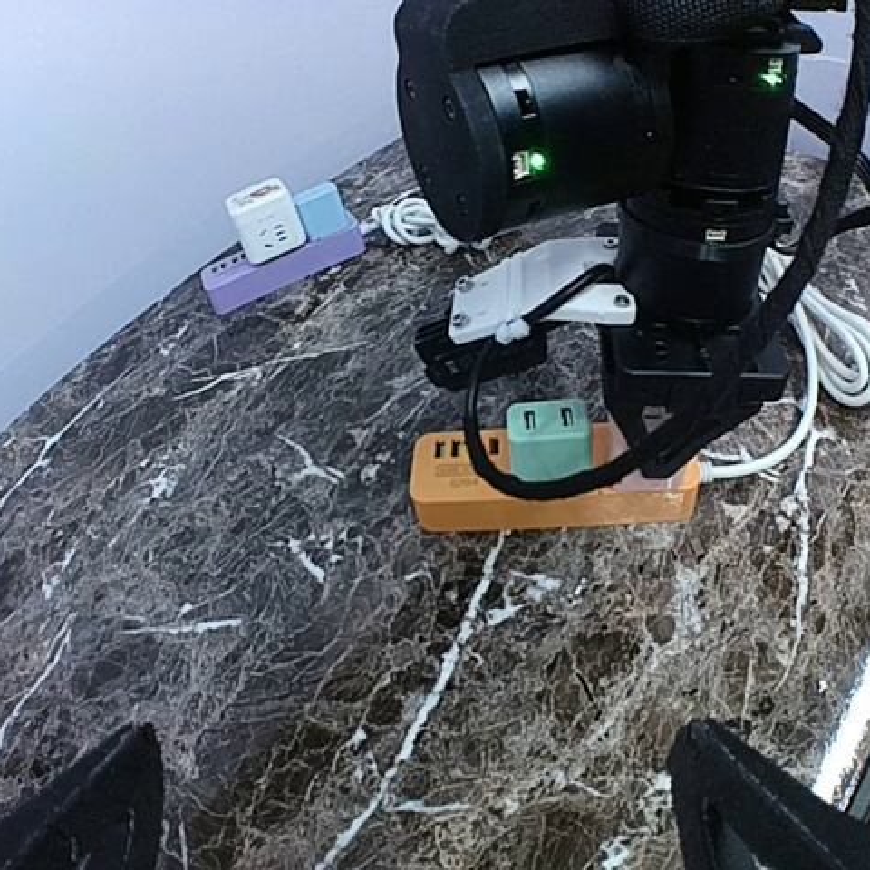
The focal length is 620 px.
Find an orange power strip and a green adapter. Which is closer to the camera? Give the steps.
Orange power strip: pixel (454, 499), depth ≈ 33.0 cm
Green adapter: pixel (551, 434), depth ≈ 28.8 cm
Depths: 28.8 < 33.0
Answer: green adapter
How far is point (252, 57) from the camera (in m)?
0.618
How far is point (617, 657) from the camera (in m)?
0.280
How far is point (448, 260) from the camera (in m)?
0.540
